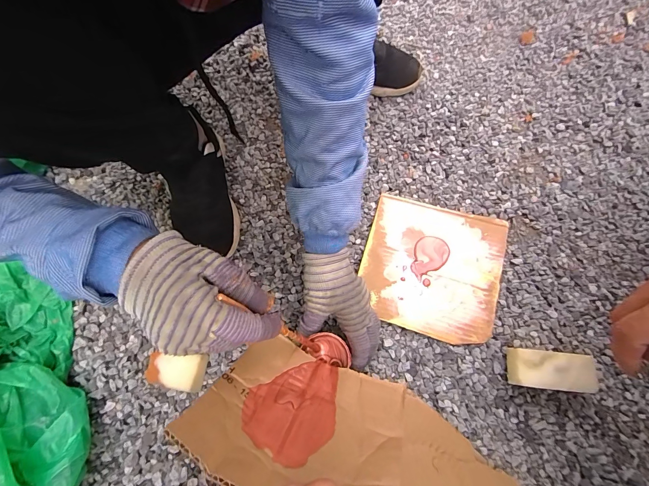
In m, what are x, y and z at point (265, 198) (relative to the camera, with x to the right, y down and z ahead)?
(-0.090, -0.069, 0.465)

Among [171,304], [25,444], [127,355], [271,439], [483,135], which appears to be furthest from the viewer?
[483,135]

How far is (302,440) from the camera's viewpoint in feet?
0.738

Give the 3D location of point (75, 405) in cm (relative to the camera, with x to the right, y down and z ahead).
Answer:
(-28.6, 18.6, 34.9)

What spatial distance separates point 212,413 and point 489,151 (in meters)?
0.496

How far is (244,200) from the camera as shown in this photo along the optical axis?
46.5cm

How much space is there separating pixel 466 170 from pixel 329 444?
411mm

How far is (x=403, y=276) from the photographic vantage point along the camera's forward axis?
40.6 centimetres

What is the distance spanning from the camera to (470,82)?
1.731 ft

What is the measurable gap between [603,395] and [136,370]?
568 mm

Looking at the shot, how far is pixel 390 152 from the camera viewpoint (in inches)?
18.84

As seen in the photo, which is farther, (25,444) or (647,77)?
(647,77)

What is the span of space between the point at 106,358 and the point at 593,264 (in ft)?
2.161

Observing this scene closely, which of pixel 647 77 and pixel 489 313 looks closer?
pixel 489 313

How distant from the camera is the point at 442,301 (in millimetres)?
393

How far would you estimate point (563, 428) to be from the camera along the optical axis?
0.348 m

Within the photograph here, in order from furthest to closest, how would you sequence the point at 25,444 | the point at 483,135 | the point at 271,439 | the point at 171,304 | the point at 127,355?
the point at 483,135, the point at 127,355, the point at 25,444, the point at 271,439, the point at 171,304

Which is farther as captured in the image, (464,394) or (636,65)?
(636,65)

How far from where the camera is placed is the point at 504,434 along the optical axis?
0.351 metres

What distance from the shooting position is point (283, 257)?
0.432 metres

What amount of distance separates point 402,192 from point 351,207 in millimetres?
190

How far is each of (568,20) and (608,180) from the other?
0.331 meters

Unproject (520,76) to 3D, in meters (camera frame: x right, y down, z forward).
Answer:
(0.335, -0.286, 0.522)
